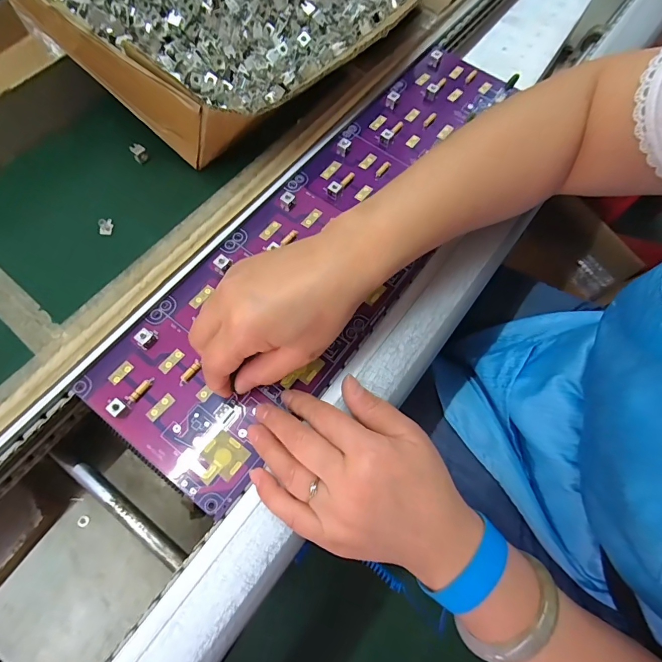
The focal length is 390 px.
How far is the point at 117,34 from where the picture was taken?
1.038 ft

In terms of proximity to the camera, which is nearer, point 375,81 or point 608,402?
point 608,402

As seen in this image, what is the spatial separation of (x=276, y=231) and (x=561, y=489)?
35.3cm

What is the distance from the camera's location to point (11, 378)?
272mm

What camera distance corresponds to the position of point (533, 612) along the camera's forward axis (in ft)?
0.789

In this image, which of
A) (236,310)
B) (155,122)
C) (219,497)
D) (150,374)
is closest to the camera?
(236,310)

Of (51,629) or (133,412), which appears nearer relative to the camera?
(133,412)

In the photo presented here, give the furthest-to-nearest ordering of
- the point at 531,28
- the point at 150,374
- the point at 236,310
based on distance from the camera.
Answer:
the point at 531,28 → the point at 150,374 → the point at 236,310

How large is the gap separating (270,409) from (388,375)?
0.290ft

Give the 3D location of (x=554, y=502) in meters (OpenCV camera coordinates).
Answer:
(0.214, 0.164, 0.377)

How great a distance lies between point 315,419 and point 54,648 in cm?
29.8

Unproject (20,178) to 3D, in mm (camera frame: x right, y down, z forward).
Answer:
(-271, -133, 345)

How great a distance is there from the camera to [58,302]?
0.297 metres

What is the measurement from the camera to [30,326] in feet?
0.948

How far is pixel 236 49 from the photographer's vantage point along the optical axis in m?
0.361

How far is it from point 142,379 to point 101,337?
0.142 feet

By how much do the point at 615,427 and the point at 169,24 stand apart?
0.482m

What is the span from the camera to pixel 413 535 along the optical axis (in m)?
0.235

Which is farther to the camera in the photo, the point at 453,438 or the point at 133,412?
the point at 453,438

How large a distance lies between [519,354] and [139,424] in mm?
387

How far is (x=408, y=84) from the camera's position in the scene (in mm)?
425

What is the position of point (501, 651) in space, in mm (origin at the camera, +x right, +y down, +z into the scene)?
(102, 192, 236)

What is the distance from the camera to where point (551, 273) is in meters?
1.107
